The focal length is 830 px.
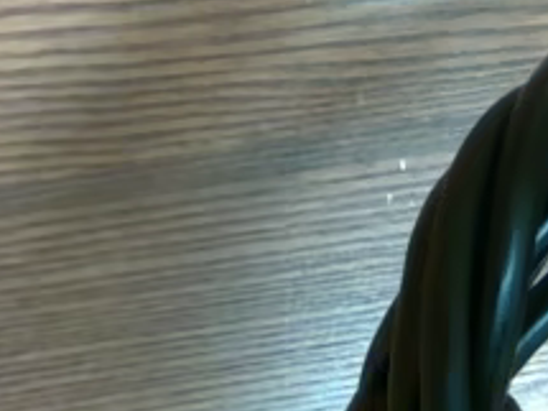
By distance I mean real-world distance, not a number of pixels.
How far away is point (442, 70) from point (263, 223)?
68 millimetres

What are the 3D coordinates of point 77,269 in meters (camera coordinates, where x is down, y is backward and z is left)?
(0.017, -0.254, 0.054)

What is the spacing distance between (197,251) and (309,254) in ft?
0.105

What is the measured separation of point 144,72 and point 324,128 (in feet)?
0.168

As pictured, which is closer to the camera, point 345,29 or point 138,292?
point 345,29

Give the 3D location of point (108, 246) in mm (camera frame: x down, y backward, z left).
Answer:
(11, -251, 45)

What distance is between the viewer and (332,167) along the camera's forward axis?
0.788ft

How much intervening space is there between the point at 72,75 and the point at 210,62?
0.119 ft

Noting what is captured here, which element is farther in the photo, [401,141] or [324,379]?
[324,379]

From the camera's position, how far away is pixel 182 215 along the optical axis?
247 mm

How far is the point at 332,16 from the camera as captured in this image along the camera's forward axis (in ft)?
0.745

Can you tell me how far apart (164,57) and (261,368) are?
97 mm

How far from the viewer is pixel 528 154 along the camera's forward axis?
8.5 centimetres

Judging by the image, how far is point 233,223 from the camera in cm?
24.7

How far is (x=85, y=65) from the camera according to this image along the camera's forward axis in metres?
0.235

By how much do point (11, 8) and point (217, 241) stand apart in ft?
0.271

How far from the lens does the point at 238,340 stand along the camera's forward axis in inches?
10.16

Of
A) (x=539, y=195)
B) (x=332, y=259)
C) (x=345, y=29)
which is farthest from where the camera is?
(x=332, y=259)

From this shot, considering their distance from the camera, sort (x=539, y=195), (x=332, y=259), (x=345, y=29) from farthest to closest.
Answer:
(x=332, y=259) > (x=345, y=29) > (x=539, y=195)

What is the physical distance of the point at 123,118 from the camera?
0.786ft

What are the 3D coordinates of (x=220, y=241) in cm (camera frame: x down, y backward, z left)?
(1.0, -24.9, 1.4)

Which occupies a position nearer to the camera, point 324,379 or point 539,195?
point 539,195

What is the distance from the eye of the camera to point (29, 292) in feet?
0.841
